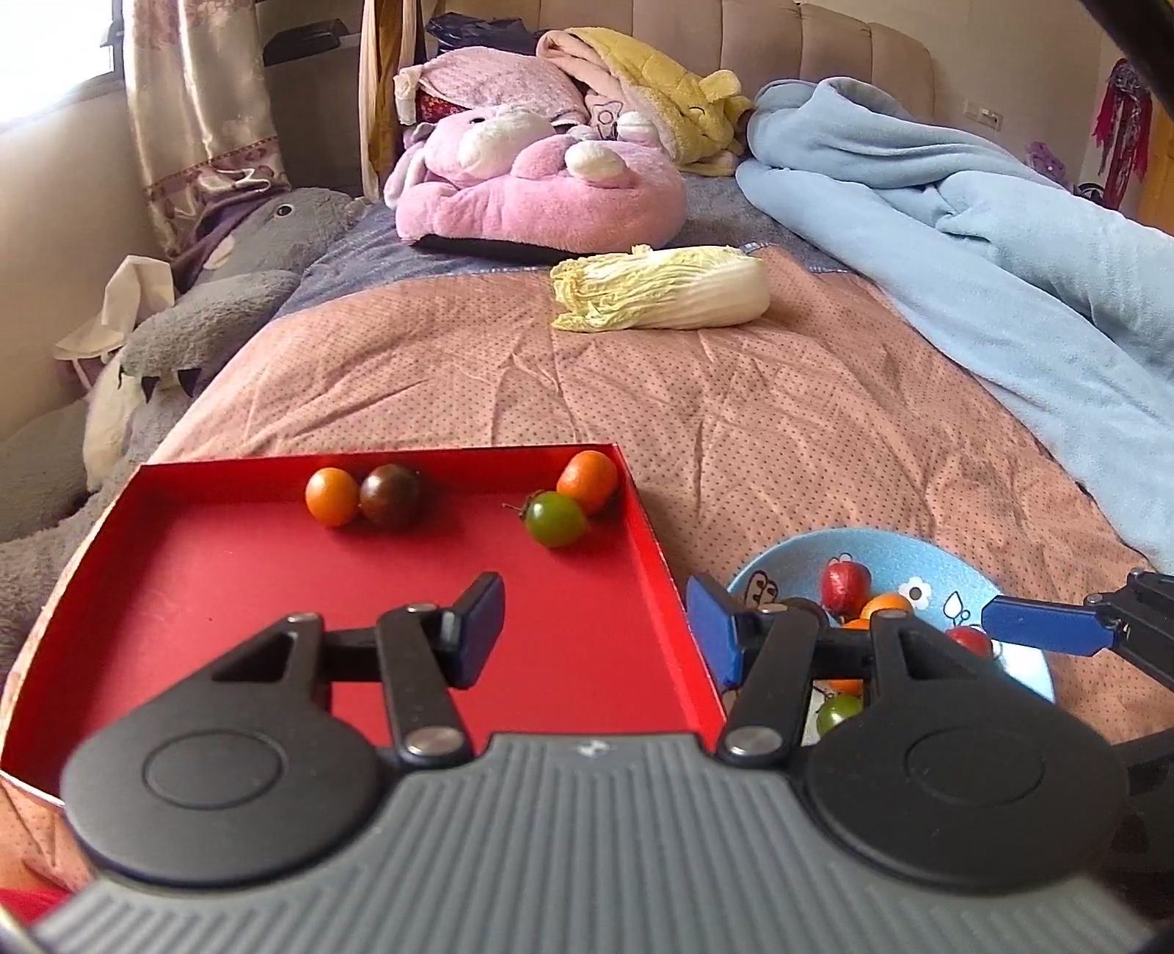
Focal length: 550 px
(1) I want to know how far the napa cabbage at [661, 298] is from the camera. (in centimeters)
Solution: around 48.1 centimeters
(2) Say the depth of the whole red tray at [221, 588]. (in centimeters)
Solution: around 25.2 centimeters
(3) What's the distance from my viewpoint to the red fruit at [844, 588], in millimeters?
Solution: around 267 millimeters
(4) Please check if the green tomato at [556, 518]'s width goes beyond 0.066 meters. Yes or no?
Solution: no
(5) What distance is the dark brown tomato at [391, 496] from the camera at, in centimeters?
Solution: around 29.1 centimeters
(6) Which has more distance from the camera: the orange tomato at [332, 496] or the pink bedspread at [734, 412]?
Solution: the pink bedspread
